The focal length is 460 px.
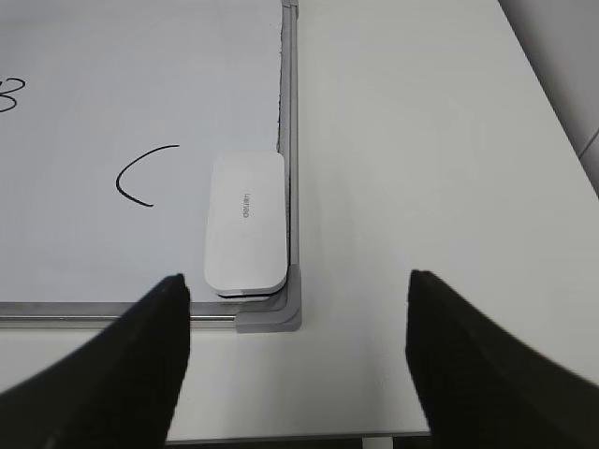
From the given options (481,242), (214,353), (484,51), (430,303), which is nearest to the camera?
(430,303)

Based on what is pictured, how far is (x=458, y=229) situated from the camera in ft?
1.306

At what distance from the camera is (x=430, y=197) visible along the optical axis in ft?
1.373

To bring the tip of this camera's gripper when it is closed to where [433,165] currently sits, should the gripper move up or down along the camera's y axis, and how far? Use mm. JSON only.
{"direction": "up", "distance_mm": 66}

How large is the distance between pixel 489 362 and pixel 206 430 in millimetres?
275

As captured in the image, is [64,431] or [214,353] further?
[214,353]

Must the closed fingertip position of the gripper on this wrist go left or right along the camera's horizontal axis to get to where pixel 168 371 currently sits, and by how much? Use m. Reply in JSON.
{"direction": "left", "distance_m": 0.028}

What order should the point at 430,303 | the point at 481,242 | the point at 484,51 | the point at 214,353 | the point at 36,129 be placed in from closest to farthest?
the point at 430,303, the point at 214,353, the point at 481,242, the point at 36,129, the point at 484,51

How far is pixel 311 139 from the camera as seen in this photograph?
18.11 inches

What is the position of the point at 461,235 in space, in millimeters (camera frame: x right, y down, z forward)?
(137, 24, 395)

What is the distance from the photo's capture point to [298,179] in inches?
16.79

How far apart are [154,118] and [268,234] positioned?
0.669 ft

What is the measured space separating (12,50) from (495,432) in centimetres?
62.2

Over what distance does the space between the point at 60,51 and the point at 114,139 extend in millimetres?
170

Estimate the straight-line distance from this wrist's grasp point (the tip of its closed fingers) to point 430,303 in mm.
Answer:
37

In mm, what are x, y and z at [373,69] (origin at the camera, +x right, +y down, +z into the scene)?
(82, -157, 525)

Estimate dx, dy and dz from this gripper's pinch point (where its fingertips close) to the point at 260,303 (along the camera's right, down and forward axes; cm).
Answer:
(-2.9, 4.6, 21.9)

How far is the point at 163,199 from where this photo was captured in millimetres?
402

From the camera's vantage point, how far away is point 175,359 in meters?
0.107

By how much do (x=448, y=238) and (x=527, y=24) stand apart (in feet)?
1.163

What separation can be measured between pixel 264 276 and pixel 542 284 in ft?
0.726

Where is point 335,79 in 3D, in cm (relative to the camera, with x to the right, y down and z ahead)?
(3.8, -14.4, 51.6)

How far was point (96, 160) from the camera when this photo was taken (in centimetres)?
42.9

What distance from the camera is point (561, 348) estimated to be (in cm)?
33.7

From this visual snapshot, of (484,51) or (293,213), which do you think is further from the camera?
(484,51)

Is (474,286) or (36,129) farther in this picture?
(36,129)

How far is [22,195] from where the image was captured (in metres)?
0.405
